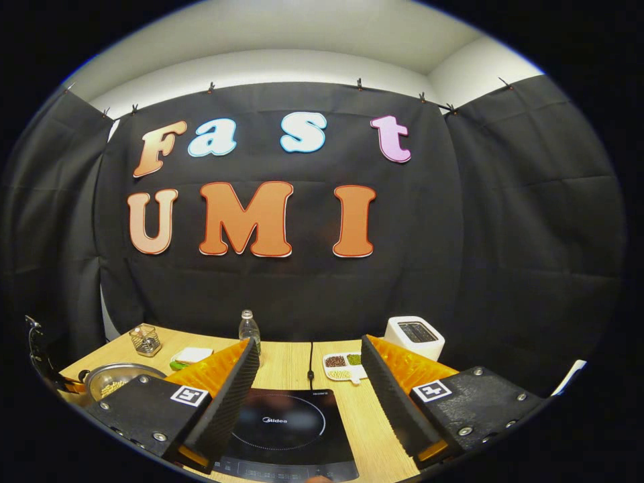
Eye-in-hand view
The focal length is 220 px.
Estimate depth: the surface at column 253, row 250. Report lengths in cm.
76.3 centimeters or so.
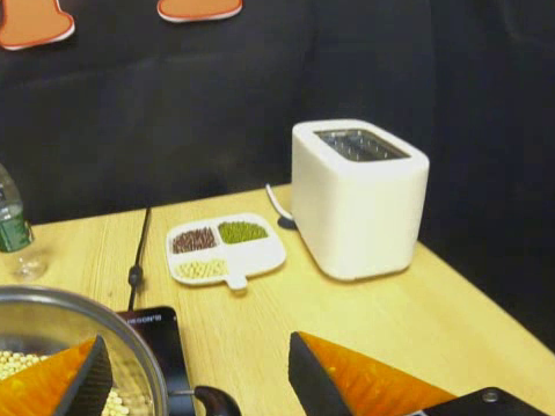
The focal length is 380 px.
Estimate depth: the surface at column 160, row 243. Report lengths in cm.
57.2 centimeters or so.
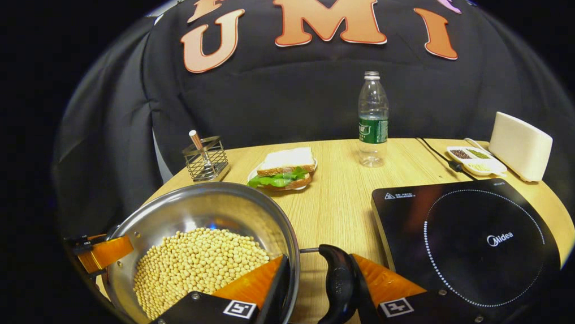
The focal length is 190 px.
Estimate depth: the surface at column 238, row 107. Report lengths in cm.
59.7 centimeters or so.
